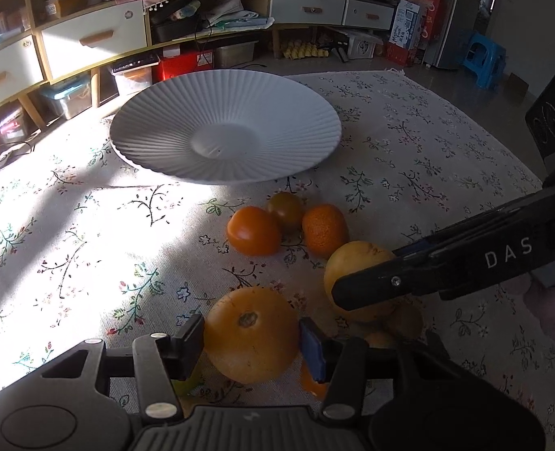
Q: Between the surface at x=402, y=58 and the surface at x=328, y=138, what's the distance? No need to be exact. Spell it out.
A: One hundred eighty-five centimetres.
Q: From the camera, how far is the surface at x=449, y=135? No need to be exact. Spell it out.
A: Thirty-eight centimetres.
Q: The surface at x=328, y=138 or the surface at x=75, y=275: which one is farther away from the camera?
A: The surface at x=328, y=138.
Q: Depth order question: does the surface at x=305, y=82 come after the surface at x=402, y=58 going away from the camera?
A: Nope.
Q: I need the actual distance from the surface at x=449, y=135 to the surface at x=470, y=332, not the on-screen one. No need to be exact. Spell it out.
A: Thirty-one centimetres.
